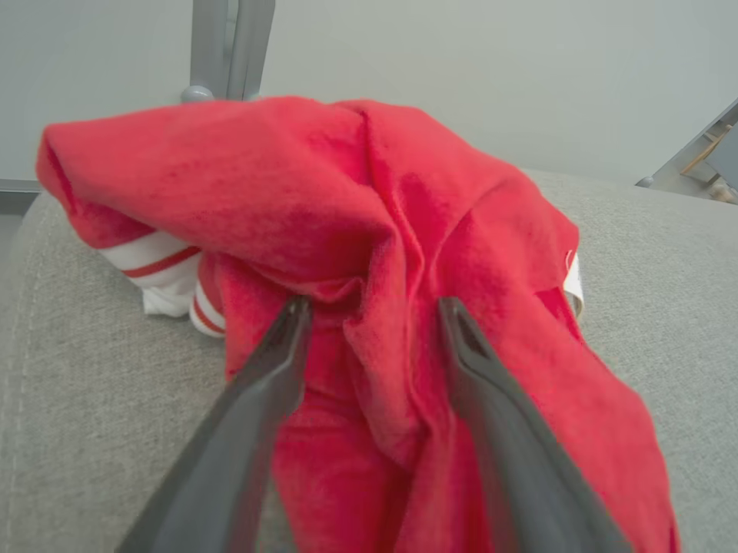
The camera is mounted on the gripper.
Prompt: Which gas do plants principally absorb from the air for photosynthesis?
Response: Carbon dioxide

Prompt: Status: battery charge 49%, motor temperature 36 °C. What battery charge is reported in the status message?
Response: The reported battery charge is 49%.

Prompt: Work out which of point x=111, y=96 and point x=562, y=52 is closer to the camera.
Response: point x=111, y=96

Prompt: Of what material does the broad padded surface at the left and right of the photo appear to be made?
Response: It appears to be made of a woven upholstery fabric.

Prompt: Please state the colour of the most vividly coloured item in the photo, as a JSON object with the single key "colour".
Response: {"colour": "red"}

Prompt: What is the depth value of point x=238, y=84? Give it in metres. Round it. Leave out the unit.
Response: 0.47

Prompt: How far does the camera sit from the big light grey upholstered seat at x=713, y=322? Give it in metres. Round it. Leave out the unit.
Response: 0.26

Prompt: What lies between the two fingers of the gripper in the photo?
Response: A crumpled garment or cloth

